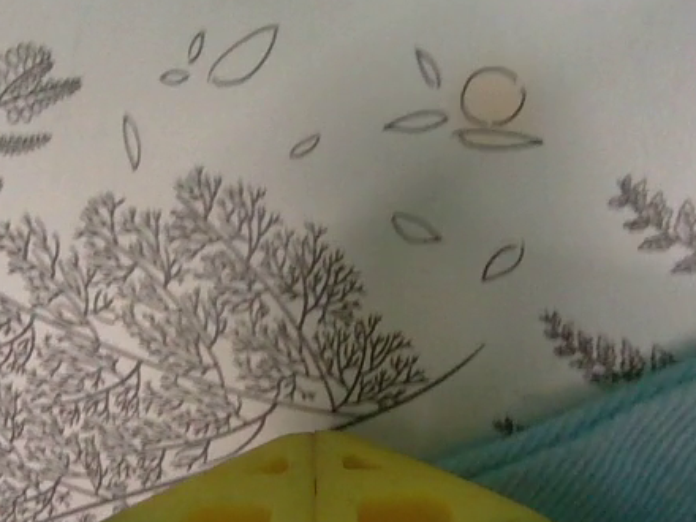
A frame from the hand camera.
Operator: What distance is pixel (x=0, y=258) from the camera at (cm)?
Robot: It's 9.7 cm away.
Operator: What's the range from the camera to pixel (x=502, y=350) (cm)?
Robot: The depth is 8.8 cm.
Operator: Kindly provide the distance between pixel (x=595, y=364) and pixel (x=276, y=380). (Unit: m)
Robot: approx 0.046 m
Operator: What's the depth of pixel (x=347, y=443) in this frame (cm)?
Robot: That's 8.7 cm.
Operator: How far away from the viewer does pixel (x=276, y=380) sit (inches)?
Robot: Pixel (x=276, y=380) sits about 3.8 in away.
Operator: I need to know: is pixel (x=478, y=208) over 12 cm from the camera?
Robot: No
